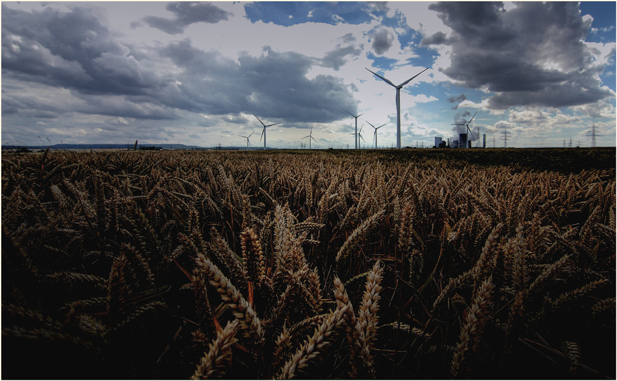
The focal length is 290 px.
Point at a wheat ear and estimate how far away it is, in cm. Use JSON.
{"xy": [367, 325], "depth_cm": 22.5}
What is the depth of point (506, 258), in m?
0.315
